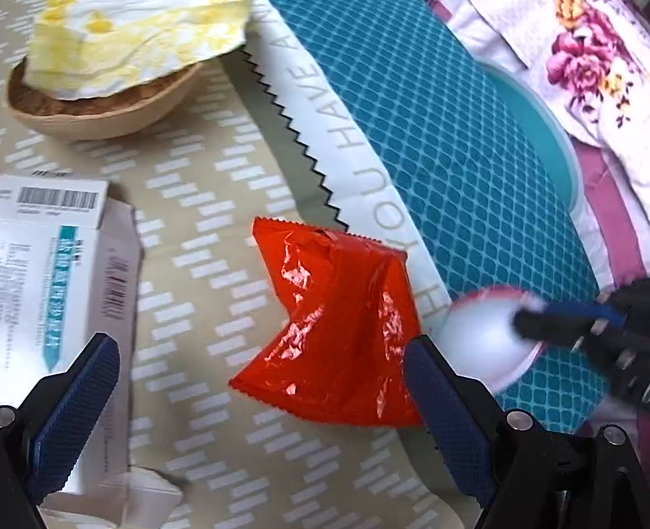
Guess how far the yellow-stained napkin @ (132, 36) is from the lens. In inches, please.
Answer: Roughly 6.2 inches.
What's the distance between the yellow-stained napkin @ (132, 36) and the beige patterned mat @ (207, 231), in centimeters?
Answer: Best guess: 11.4 centimeters.
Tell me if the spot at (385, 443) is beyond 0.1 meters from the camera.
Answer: yes
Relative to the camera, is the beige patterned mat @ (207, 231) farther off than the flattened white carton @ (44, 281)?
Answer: yes
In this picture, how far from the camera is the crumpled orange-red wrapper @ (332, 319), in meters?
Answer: 0.140 meters from the camera.
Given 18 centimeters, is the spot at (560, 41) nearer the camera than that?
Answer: no
